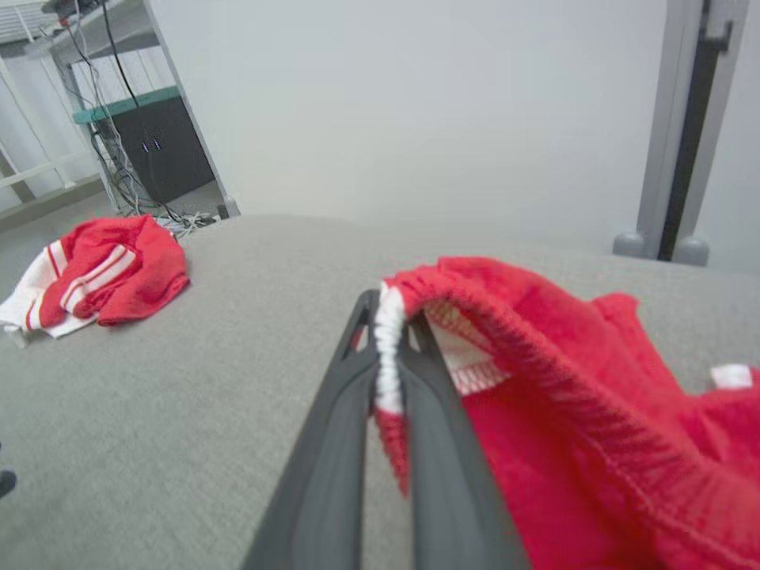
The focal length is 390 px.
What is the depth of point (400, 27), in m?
0.589
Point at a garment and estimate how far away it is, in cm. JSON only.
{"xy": [108, 274], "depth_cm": 38.0}
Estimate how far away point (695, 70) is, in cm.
44.2
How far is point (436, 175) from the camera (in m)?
0.687
